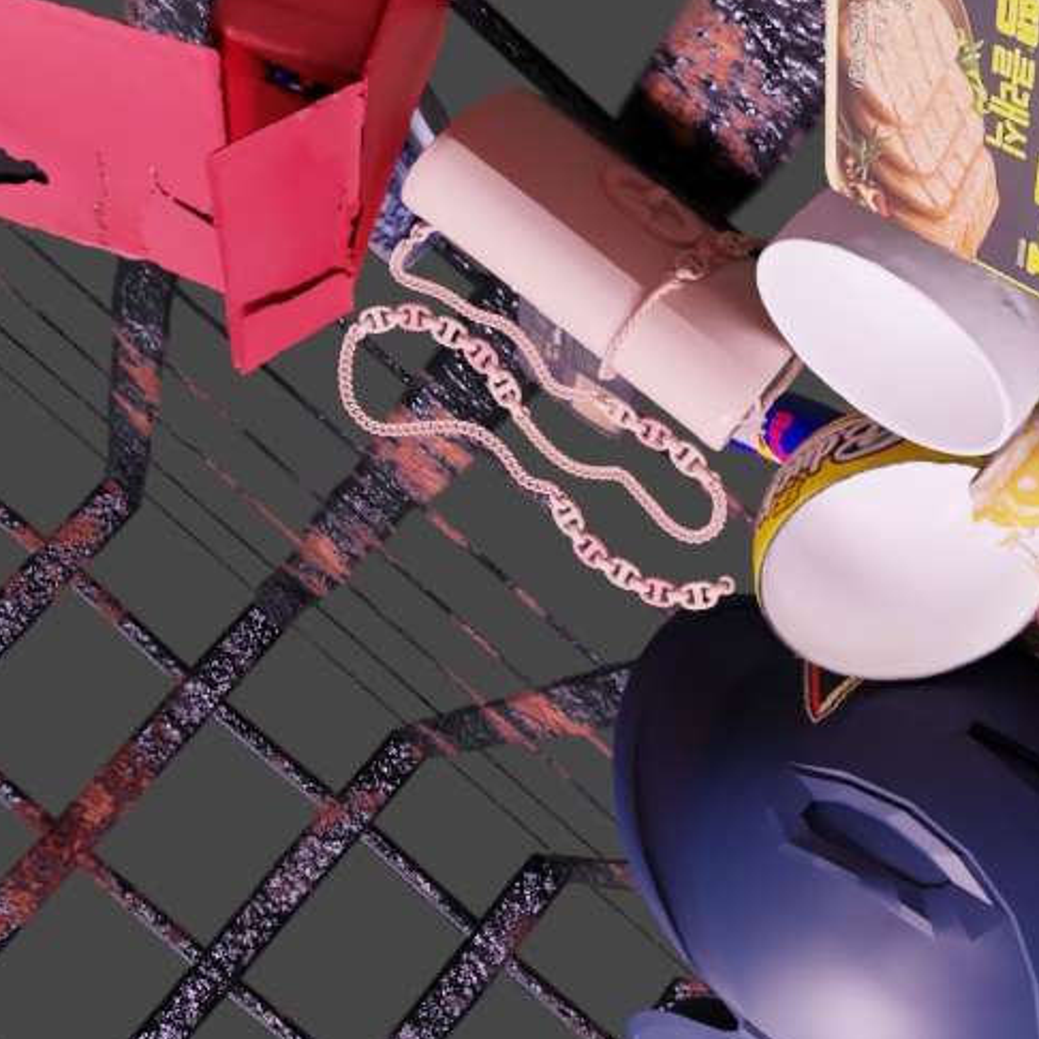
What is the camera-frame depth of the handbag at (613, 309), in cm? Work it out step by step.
Opposite edges: (402, 200), (772, 427)
True size across the line of sight ≈ 17.1 cm
Apparent size = √((772 - 402)² + (427 - 200)²) = 434 px
Focal length ≈ 1960 px
Depth = focal length · true size / apparent size = 1960 · 17.1 / 434 = 77.2 cm
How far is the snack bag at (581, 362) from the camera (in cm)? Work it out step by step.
Opposite edges: (520, 301), (637, 406)
True size across the line of sight ≈ 7.8 cm
Apparent size = √((637 - 520)² + (406 - 301)²) = 157 px
Depth = focal length · true size / apparent size = 1960 · 7.8 / 157 = 97.4 cm
